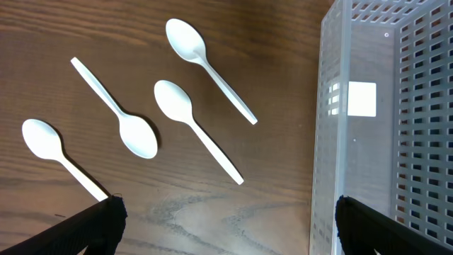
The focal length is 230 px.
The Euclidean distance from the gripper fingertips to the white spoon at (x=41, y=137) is 30.6 centimetres.
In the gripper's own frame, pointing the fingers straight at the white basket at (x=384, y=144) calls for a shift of 20.6 centimetres right and 7.9 centimetres down.
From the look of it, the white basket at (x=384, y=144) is 30.0 centimetres from the camera.
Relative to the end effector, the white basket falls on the right.
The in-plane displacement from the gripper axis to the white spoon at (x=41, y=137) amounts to 23.7 centimetres left and 6.6 centimetres down.
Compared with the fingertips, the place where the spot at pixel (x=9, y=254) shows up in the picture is lower.
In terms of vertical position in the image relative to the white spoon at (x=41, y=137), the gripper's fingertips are further down.
